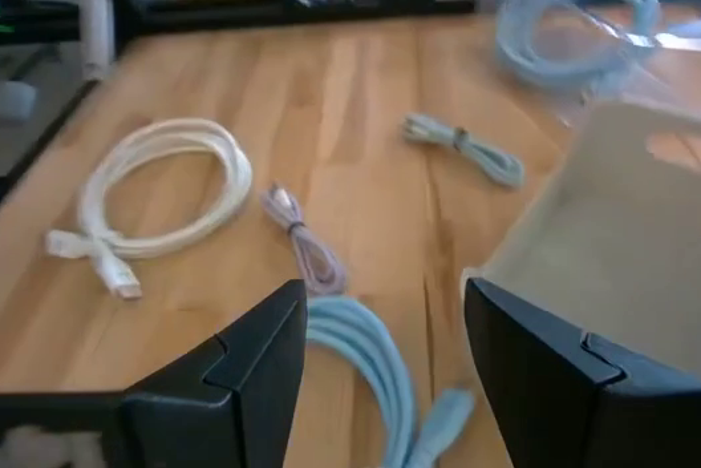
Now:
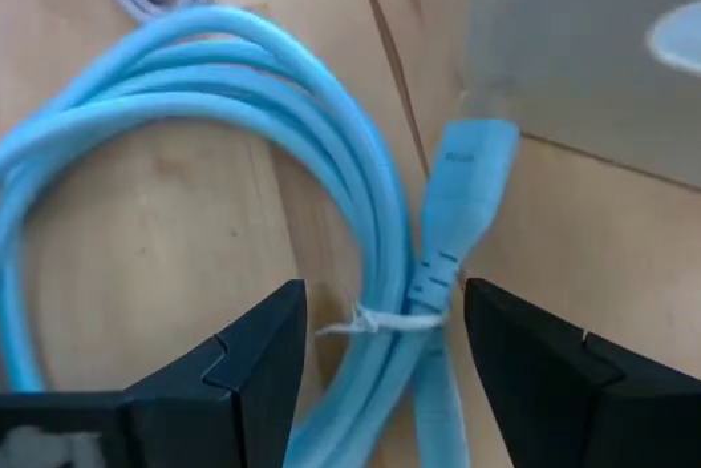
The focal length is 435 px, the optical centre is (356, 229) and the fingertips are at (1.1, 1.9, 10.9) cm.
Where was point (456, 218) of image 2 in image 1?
[435, 433]
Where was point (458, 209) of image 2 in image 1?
[438, 429]
